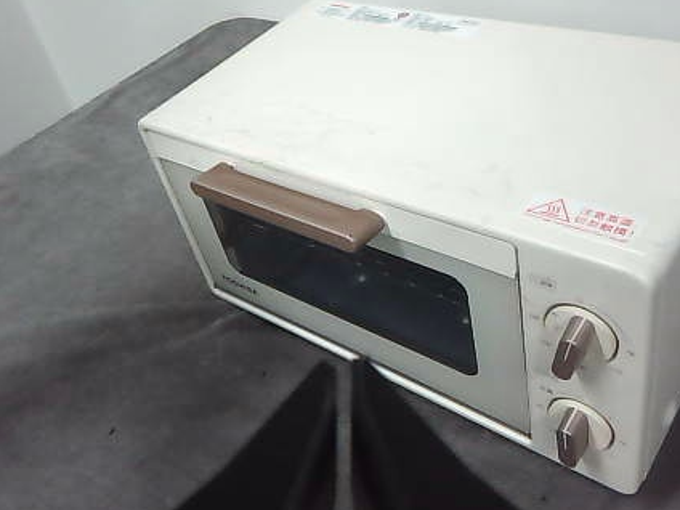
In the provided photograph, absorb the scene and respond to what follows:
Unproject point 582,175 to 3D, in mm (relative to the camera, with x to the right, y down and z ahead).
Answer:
(124, -41, 367)

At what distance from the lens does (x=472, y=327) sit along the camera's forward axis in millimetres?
420

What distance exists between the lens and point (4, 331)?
0.67 metres

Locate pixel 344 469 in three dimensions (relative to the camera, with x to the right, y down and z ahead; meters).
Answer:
(0.003, 0.145, 0.501)

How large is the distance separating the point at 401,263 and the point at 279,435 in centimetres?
33.3

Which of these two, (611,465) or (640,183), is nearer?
(640,183)

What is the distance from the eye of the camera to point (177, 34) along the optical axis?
1185 millimetres

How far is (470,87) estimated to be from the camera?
448 mm

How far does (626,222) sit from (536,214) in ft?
0.13

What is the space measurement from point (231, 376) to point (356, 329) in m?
0.12

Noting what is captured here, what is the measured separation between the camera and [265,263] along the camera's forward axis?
538 millimetres

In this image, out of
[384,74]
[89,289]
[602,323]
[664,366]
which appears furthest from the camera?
[89,289]

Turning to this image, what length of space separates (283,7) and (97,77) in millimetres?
587

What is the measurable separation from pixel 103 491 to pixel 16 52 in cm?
119.9

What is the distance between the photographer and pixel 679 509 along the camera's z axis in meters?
0.44

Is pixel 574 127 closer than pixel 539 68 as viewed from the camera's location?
Yes

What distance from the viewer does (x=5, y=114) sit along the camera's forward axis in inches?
58.90

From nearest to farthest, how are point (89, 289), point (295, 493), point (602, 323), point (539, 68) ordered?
point (295, 493) < point (602, 323) < point (539, 68) < point (89, 289)

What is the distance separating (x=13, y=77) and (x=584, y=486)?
4.590 feet

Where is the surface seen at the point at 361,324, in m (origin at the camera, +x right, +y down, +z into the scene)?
(0.015, 0.048, 0.503)

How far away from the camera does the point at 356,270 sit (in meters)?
0.46

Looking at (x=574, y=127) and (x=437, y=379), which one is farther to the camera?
(x=437, y=379)

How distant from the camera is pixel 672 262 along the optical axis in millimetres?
323
